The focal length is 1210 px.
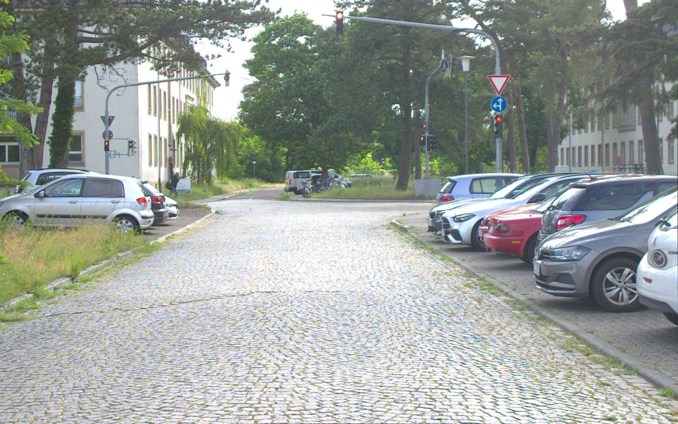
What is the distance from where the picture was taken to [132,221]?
1095 inches

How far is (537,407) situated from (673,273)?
358cm

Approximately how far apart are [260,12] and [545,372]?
4363cm

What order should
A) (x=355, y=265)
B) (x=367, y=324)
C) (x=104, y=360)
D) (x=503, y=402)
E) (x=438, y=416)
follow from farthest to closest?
(x=355, y=265)
(x=367, y=324)
(x=104, y=360)
(x=503, y=402)
(x=438, y=416)

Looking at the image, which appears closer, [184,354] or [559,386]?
[559,386]

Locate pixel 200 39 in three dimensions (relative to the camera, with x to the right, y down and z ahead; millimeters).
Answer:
(-5322, -6536, 47269)

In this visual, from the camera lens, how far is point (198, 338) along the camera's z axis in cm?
1104

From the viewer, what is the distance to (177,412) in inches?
305

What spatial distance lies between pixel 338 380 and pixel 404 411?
1.14 m

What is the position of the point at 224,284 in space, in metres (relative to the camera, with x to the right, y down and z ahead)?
(-1.54, 1.04, 16.52)

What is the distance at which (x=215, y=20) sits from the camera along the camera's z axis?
46518 mm

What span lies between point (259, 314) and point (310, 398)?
4.75 m

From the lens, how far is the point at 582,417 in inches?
304

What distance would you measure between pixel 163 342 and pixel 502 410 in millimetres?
4050

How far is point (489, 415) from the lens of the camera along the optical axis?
7.64 metres

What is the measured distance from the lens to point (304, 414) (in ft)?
24.6

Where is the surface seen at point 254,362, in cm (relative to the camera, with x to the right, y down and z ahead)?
(-66, 123, 970)

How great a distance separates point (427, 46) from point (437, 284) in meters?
58.0

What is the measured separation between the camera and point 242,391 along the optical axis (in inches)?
329

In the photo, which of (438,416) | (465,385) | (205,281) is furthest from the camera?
(205,281)

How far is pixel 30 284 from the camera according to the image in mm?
15242

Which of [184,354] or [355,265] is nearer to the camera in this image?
[184,354]

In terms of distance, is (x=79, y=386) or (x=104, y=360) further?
(x=104, y=360)
